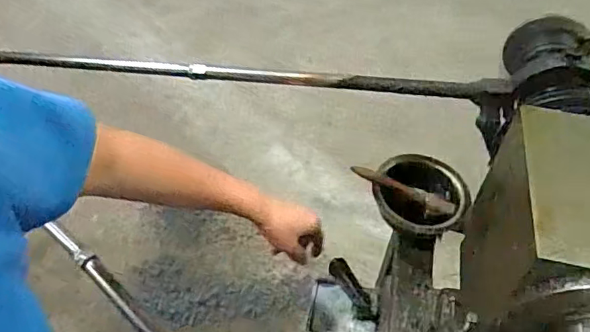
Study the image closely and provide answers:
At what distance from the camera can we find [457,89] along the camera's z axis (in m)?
0.62

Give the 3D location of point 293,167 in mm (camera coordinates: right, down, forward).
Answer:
(-4, 6, 1837)

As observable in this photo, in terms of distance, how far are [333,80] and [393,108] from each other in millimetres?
1338

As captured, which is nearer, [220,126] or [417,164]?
[417,164]

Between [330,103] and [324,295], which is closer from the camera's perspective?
[324,295]

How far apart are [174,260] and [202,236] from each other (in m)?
0.11

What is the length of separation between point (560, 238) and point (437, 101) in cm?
152.7

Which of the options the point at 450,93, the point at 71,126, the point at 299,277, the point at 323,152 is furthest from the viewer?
the point at 323,152

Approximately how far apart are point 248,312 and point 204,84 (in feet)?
2.98

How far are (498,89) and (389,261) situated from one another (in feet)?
0.94

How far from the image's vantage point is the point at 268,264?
1.55 meters

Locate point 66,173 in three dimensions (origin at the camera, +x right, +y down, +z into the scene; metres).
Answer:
(-0.158, 0.005, 0.372)

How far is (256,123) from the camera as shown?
1.98 m

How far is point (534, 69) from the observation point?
1.960 ft

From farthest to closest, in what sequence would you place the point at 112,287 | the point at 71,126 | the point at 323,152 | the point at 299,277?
1. the point at 323,152
2. the point at 299,277
3. the point at 112,287
4. the point at 71,126

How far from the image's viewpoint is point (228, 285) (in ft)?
4.88

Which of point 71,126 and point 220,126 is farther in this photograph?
point 220,126

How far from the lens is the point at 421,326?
0.66 metres

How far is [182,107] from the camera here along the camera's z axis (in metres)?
1.90

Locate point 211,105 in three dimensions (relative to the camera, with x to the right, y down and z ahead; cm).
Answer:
(-30.3, -21.9, 193.9)

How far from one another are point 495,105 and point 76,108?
1.494 feet

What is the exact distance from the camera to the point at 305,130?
76.73 inches

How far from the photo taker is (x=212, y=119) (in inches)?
75.16
